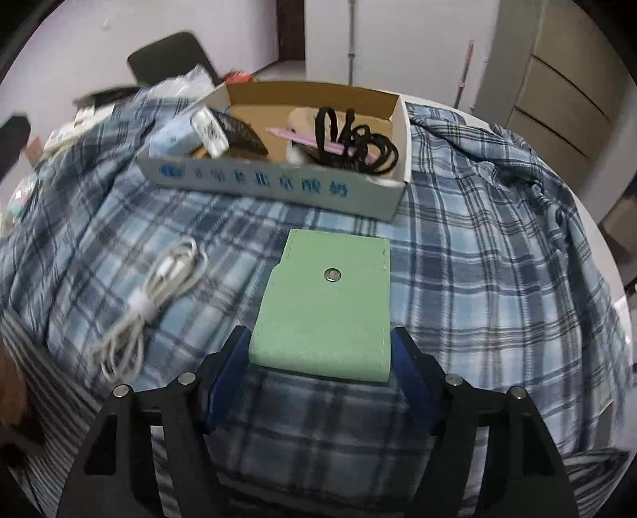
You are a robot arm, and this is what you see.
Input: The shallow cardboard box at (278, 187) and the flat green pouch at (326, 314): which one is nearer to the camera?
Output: flat green pouch
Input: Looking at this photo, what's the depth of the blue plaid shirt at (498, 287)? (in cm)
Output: 14.7
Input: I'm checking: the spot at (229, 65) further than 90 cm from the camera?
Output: yes
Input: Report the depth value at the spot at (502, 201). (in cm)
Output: 19.8
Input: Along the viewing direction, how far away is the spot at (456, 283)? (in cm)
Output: 15.1
